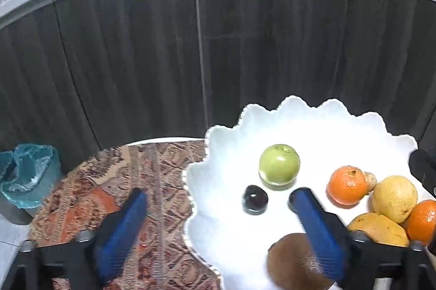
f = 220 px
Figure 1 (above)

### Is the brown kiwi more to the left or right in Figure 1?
right

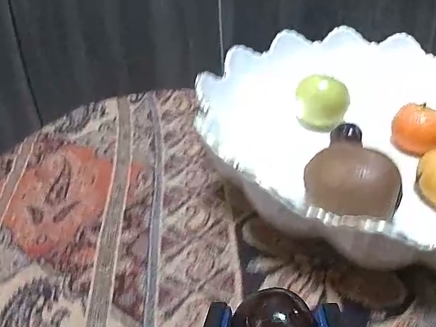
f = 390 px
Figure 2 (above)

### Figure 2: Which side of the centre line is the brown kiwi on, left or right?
right

